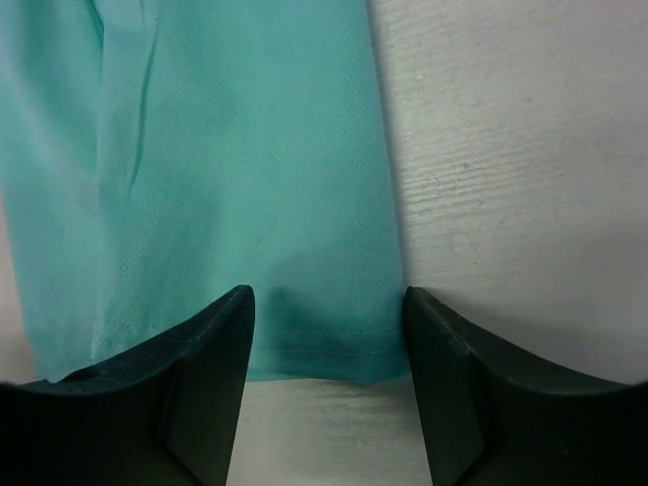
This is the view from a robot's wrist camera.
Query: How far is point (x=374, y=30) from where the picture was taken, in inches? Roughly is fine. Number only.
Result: 6
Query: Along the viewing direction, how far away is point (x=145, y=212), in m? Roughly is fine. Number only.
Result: 0.18
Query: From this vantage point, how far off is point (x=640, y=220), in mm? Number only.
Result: 123
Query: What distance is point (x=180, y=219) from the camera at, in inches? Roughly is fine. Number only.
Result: 7
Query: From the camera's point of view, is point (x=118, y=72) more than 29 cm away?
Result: nope
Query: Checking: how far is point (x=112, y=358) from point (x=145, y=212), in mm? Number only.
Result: 106
